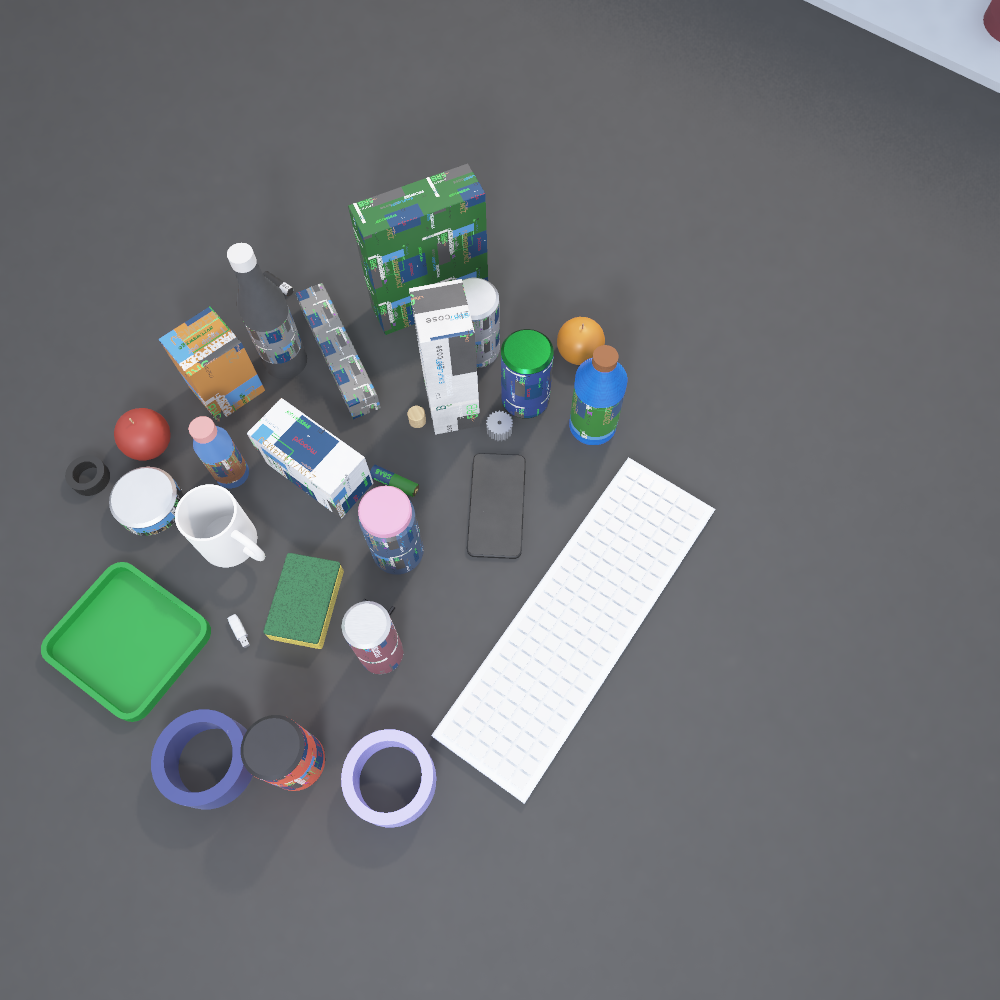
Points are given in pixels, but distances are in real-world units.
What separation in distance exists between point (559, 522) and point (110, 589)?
1.870 feet

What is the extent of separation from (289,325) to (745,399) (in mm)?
617

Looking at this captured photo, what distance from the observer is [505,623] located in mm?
1085

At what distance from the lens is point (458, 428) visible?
1186 mm

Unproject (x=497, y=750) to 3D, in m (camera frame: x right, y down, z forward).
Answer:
(-0.003, 0.286, 1.008)

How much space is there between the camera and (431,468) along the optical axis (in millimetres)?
1169

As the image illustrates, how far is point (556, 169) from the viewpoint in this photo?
1.37m

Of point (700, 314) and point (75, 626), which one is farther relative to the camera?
point (700, 314)

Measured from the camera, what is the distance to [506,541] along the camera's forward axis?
1.12 m

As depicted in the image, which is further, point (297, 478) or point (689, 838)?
point (297, 478)

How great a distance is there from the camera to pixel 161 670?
1.06m

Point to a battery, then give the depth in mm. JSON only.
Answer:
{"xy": [394, 480], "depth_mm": 1142}

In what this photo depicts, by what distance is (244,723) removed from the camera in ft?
3.41

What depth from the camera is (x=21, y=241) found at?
132.3 centimetres

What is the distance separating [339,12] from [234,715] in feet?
3.89

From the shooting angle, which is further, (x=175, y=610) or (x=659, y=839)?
(x=175, y=610)

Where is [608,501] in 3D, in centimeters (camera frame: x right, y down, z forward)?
(13.9, 0.2, 112.9)

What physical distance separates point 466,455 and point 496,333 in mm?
167
